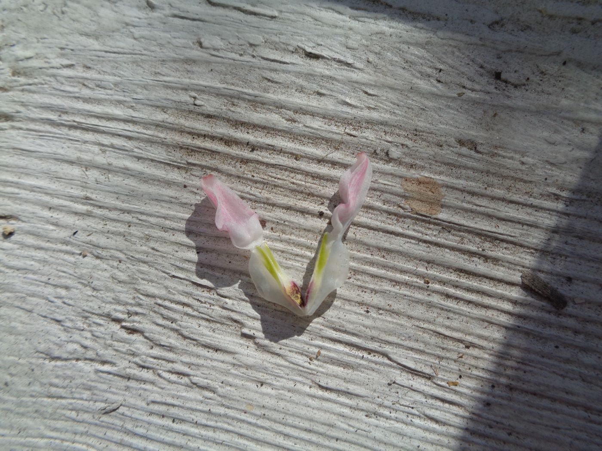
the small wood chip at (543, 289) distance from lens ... 49 mm.
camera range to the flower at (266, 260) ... 50 mm.
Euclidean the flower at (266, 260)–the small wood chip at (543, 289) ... 33 mm.
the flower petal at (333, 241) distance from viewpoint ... 50 mm.
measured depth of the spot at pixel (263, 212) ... 53 mm.
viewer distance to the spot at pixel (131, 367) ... 50 mm.
